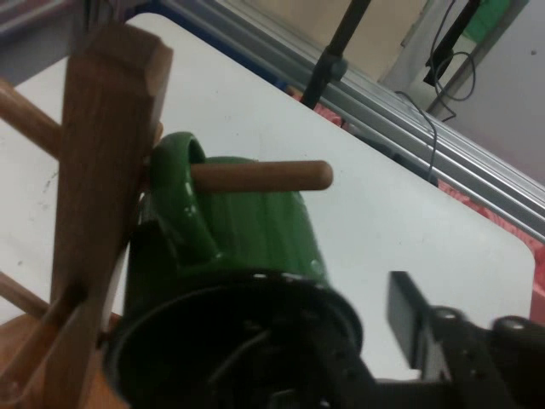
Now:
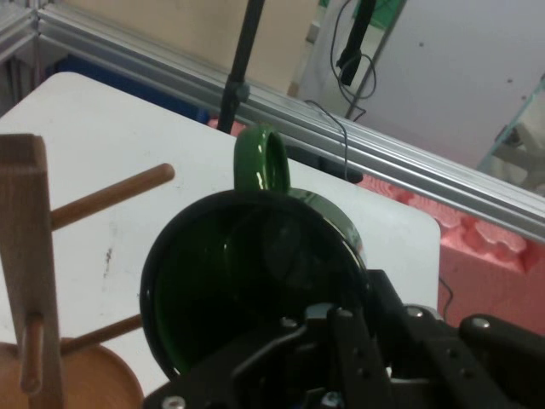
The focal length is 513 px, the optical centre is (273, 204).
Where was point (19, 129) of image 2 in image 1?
hidden
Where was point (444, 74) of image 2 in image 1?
out of view
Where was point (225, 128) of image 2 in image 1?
[309, 103]
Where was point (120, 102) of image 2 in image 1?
[205, 56]
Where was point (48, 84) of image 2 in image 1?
[133, 23]
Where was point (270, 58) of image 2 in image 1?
[369, 38]
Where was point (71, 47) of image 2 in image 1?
out of view
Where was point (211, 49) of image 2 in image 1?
[305, 18]
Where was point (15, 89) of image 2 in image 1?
[91, 26]
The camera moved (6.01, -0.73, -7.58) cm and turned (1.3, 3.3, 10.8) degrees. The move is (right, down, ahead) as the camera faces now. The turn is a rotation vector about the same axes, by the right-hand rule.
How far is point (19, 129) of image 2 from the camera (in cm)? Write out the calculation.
Same point in image 1: hidden, so can't triangulate
Depth by eye ~ 66.8 cm
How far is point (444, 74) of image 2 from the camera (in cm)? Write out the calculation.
Same point in image 1: out of view, so can't triangulate
Depth by eye ~ 103.6 cm
